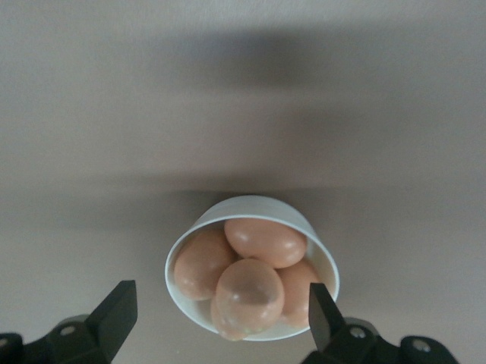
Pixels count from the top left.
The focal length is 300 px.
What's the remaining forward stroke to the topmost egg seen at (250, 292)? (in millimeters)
19 millimeters
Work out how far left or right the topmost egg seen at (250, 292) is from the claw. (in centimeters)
right 1.5 centimeters
